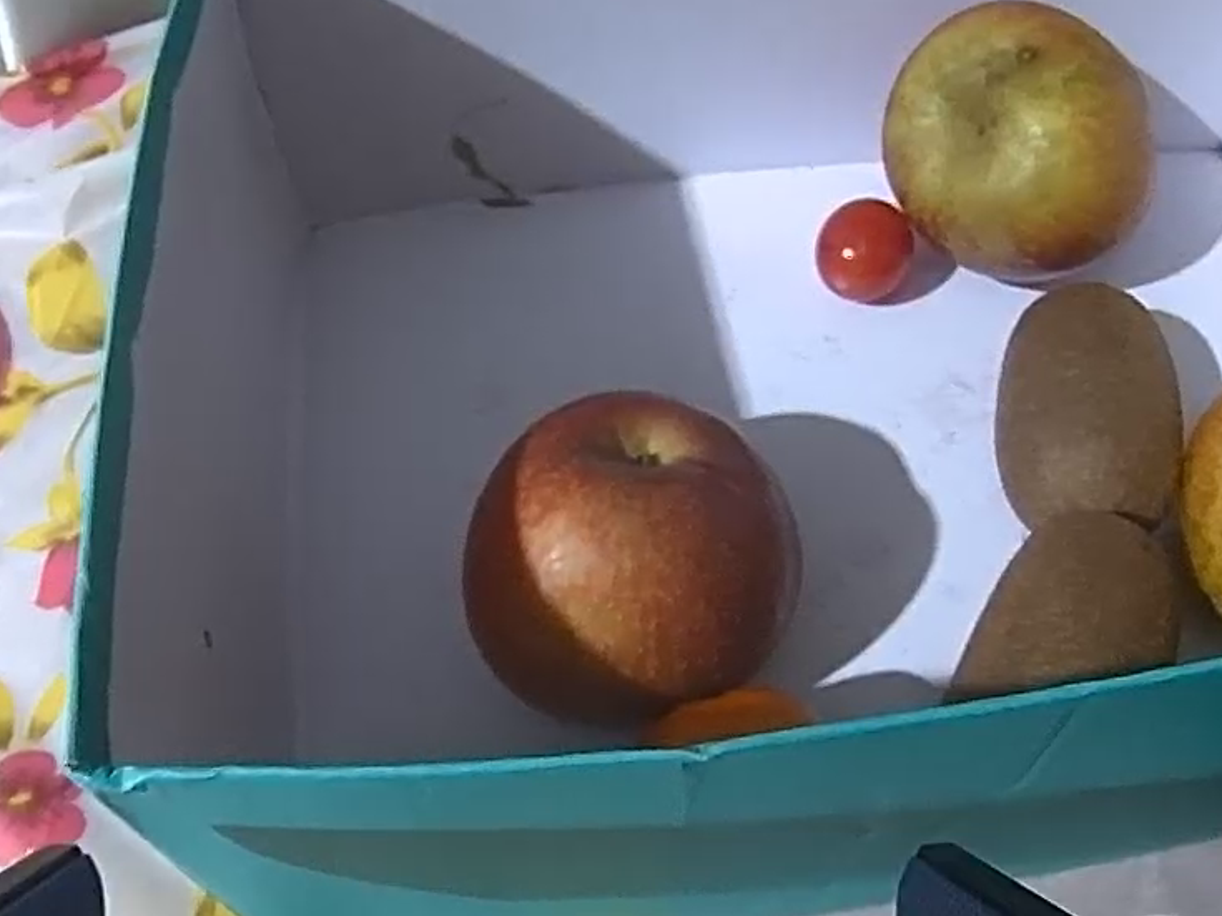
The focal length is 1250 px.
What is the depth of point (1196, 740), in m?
0.16
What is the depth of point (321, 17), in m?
0.28
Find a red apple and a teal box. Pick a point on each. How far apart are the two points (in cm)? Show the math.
Red apple: at (625, 541), depth ≈ 21.7 cm
Teal box: at (496, 135), depth ≈ 31.8 cm
Difference across the image ≈ 11.1 cm
Depth difference = 31.8 - 21.7 = 10.1 cm
Distance = √(difference across the image² + depth difference²) = √(11.1² + 10.1²) = 15.0 cm
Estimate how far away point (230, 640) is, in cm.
22.8
